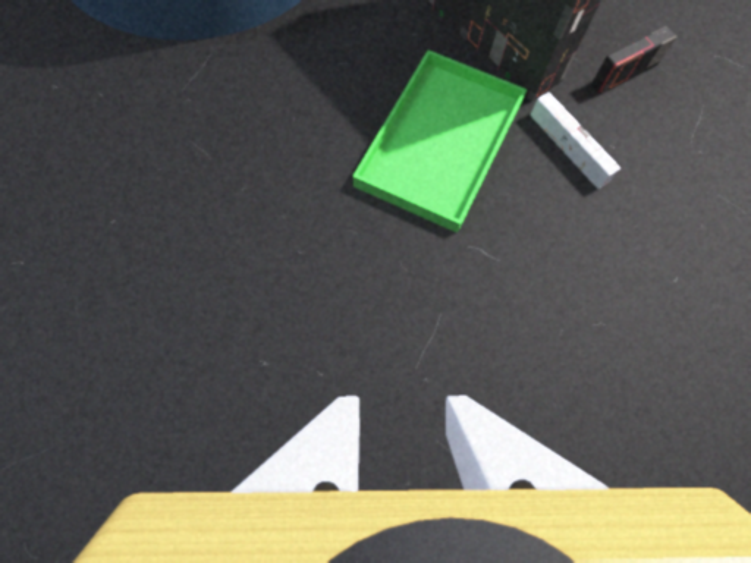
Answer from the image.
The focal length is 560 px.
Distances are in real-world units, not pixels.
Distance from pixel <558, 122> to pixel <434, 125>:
7.7 centimetres
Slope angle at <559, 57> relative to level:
90 deg
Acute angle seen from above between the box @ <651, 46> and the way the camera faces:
55 deg
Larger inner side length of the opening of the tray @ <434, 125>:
10.6 centimetres
